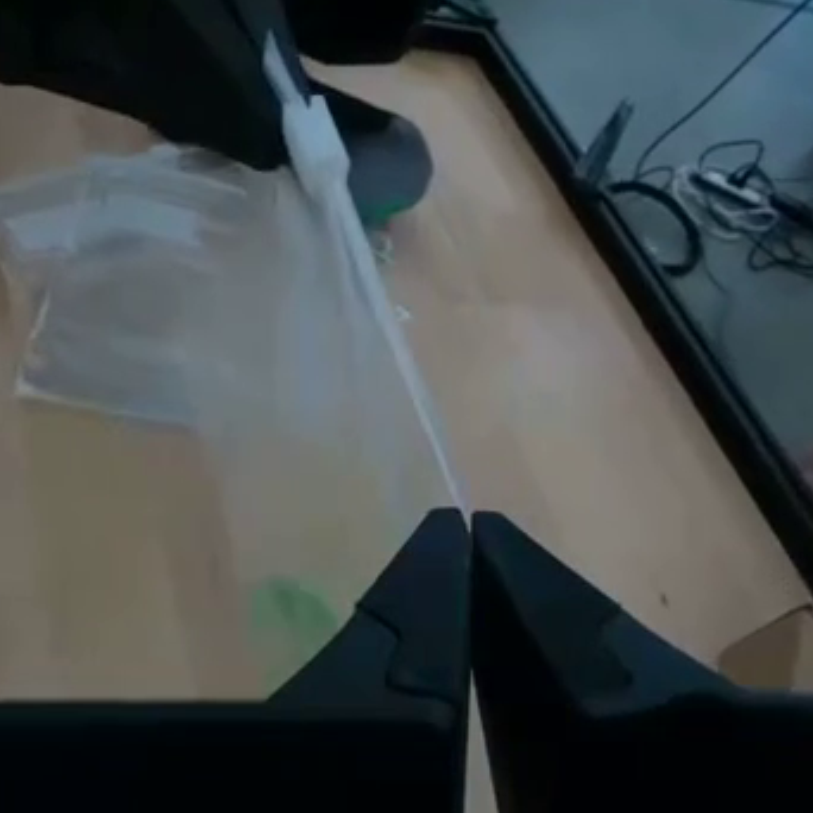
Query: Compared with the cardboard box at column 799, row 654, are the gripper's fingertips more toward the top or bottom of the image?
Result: top
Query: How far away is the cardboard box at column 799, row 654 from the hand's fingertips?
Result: 9.7in
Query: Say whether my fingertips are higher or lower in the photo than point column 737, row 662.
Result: higher
